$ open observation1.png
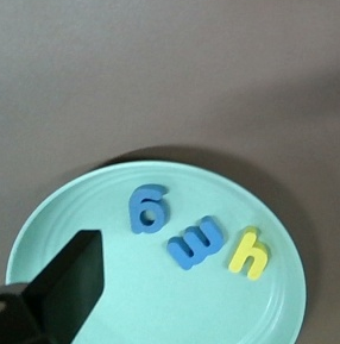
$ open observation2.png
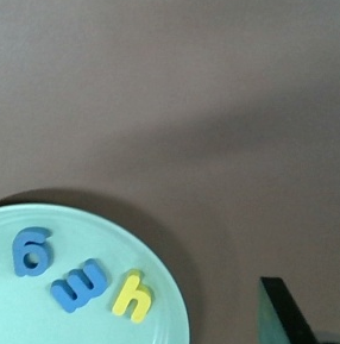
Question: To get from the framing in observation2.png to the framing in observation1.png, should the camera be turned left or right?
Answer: left

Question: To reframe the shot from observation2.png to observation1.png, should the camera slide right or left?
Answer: left

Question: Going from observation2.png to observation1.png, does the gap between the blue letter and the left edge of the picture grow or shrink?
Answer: grow

